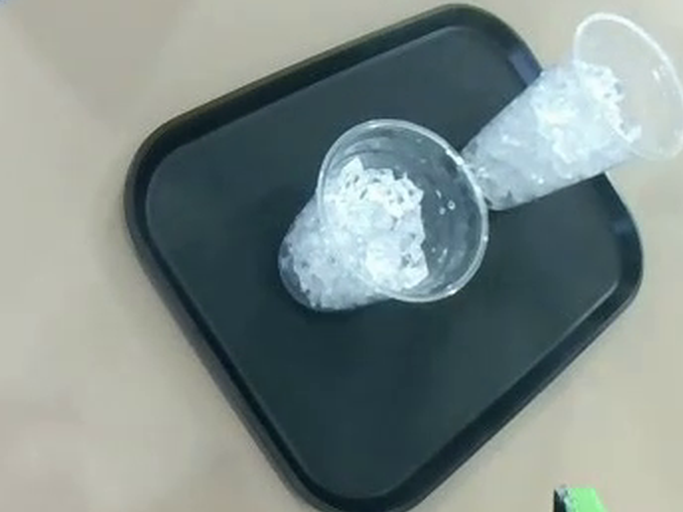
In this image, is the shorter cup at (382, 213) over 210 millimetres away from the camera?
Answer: yes
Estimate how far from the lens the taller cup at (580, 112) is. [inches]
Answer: 14.9 inches
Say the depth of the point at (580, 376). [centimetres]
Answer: 49.7 centimetres
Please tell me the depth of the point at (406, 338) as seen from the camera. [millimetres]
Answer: 448 millimetres
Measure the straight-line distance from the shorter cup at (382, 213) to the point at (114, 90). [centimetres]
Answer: 18.3 centimetres
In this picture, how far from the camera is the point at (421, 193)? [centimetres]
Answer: 38.7 centimetres
